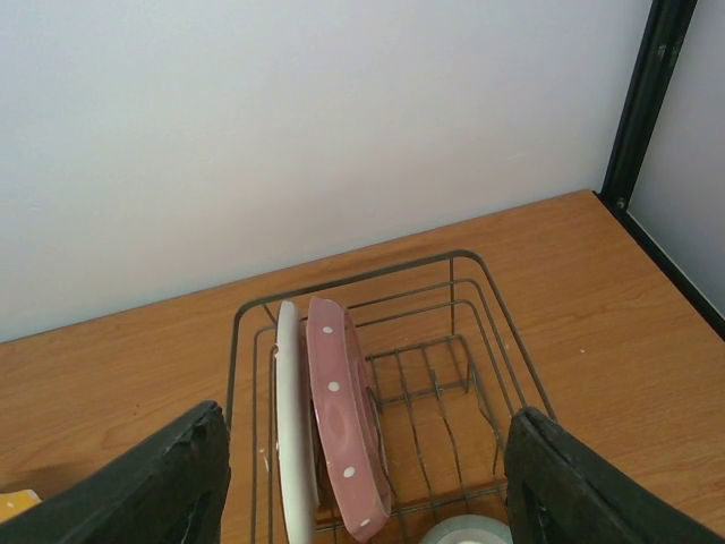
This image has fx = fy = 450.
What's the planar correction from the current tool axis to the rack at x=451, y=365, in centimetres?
Shift 9.3 cm to the right and 24.8 cm down.
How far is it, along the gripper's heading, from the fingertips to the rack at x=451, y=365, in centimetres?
About 31.7 cm along the axis.
